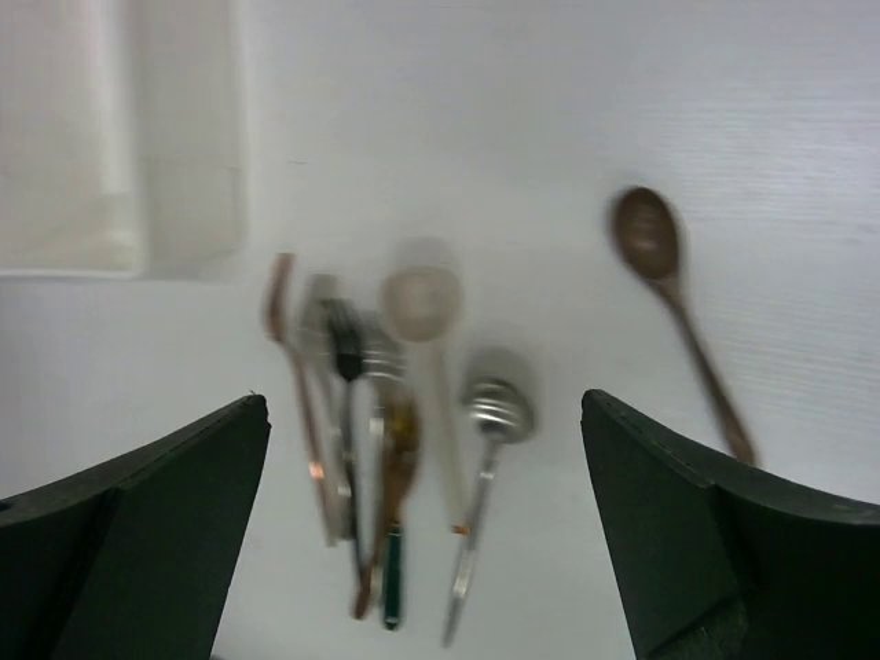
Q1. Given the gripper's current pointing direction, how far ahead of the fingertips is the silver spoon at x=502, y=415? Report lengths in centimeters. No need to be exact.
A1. 9 cm

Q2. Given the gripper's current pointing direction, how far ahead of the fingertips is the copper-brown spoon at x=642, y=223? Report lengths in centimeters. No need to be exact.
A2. 13 cm

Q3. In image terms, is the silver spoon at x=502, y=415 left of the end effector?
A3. no

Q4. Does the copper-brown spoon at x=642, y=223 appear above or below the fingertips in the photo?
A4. above

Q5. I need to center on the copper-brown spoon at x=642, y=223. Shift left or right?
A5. right

